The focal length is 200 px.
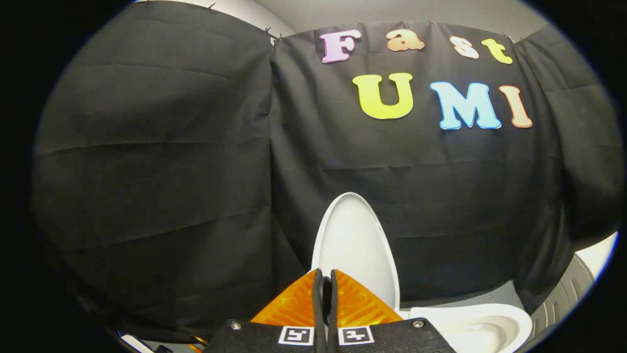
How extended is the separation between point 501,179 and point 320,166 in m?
0.950

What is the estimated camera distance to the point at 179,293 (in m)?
0.539

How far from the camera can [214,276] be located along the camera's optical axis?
68.9 cm

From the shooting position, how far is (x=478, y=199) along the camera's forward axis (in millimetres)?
749

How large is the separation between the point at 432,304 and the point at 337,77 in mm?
1570

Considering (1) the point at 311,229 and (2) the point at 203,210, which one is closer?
(2) the point at 203,210

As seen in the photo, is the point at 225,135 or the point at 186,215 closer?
the point at 186,215

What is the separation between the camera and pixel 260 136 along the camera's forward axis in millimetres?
995

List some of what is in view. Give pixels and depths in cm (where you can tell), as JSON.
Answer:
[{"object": "black cloth wall", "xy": [176, 173], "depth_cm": 64.1}, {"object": "white toilet lid", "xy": [357, 244]}, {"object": "white toilet bowl", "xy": [481, 328]}]

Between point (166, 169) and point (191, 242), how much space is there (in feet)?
1.067

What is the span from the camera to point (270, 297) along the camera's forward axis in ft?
2.916

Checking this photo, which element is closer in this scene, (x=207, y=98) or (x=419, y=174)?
(x=207, y=98)

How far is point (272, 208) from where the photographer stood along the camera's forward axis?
40.45 inches

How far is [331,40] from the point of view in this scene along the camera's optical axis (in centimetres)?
100.1

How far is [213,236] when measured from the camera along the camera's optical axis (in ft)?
2.402

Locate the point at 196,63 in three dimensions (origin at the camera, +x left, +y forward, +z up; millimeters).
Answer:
(543, 674, 592)

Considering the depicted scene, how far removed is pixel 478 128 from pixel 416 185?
491 millimetres

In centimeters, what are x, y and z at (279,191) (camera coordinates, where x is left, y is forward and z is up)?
(17.1, 101.4, -8.3)
